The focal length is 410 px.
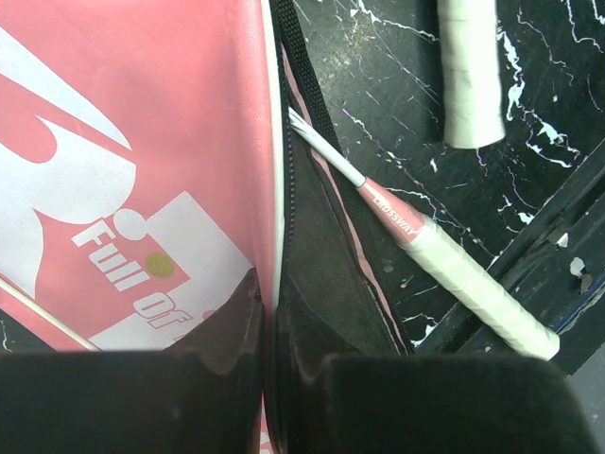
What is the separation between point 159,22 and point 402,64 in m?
0.12

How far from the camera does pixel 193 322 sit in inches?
9.06

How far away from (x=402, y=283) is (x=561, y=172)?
129 millimetres

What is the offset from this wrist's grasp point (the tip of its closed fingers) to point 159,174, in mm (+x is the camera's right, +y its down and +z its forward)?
(-58, -45, 46)

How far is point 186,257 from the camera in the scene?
0.701 ft

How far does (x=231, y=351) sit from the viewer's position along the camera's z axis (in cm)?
7.6

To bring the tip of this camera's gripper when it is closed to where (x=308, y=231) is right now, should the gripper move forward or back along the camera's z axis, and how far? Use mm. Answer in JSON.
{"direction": "forward", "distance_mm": 87}

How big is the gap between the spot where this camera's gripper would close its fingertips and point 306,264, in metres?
0.10

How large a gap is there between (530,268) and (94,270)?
0.966ft

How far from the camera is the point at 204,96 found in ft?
0.60

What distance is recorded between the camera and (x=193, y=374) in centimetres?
3.6

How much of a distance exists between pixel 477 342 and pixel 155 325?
0.24 meters

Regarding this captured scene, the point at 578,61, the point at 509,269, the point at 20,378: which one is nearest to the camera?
the point at 20,378

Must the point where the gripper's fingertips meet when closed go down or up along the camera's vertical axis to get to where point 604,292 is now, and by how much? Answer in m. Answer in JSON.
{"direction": "down", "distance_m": 0.033}

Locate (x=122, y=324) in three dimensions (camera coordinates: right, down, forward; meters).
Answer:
(-0.100, 0.054, 0.220)

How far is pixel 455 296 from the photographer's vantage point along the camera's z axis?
29.3 cm

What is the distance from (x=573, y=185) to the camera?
0.953ft

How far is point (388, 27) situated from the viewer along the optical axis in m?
0.21

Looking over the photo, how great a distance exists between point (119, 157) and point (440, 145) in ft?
0.58

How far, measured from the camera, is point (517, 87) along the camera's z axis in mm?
249

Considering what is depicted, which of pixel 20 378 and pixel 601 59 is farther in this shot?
pixel 601 59

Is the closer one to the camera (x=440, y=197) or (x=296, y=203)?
(x=296, y=203)

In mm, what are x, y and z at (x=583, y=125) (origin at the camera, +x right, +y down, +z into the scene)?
(180, -65, 273)

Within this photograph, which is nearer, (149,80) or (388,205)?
(149,80)

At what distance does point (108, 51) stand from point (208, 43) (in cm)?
4.3

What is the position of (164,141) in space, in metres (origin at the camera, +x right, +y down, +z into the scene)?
(-0.065, -0.040, 0.190)

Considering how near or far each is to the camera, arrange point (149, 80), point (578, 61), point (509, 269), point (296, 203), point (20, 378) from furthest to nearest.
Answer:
point (509, 269) > point (578, 61) > point (296, 203) > point (149, 80) > point (20, 378)
